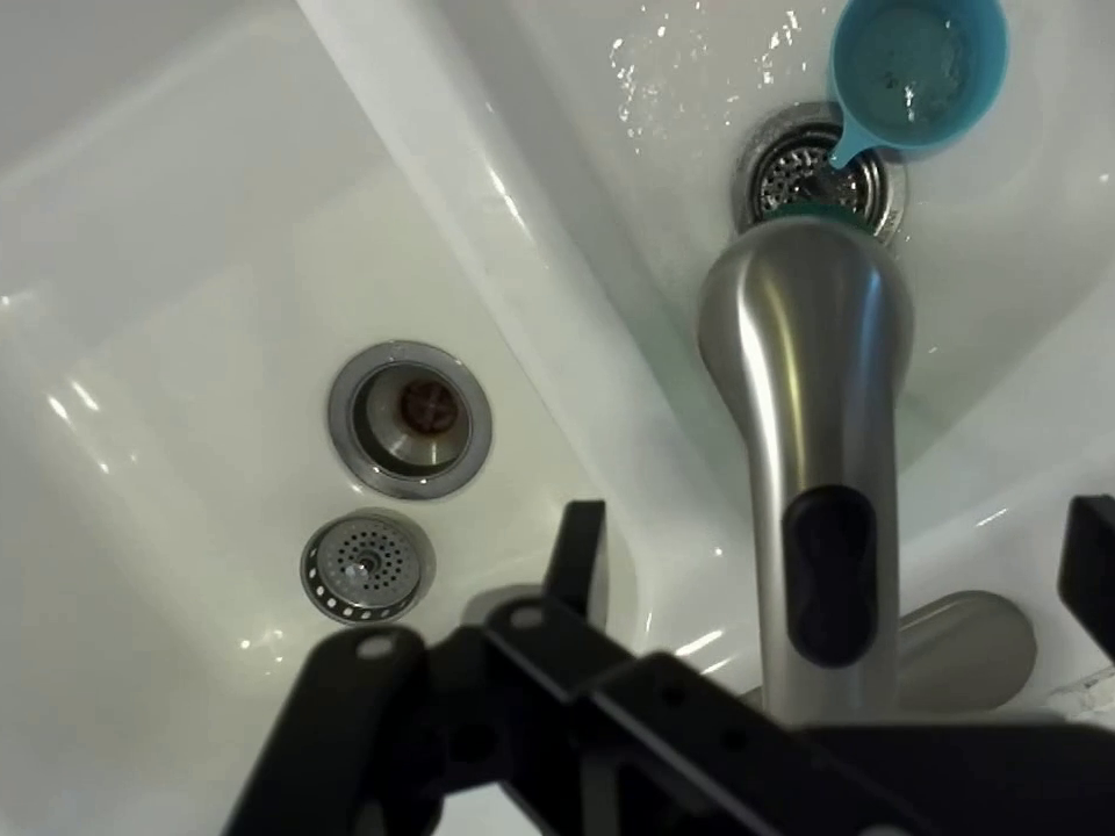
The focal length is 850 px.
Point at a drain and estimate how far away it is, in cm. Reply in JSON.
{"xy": [782, 178], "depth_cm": 54.9}
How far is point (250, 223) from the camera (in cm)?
55.0
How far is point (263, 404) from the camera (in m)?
0.584
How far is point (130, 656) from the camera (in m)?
0.563
